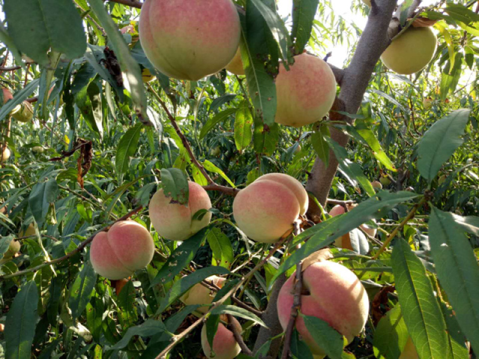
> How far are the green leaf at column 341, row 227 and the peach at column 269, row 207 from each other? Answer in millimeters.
Around 154mm.
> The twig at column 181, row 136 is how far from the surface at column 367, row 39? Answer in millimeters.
Around 219mm.
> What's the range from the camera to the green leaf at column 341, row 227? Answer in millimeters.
409mm or so.
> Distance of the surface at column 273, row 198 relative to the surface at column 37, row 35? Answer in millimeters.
Straight line: 279mm.
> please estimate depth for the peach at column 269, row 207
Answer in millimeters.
557mm from the camera.
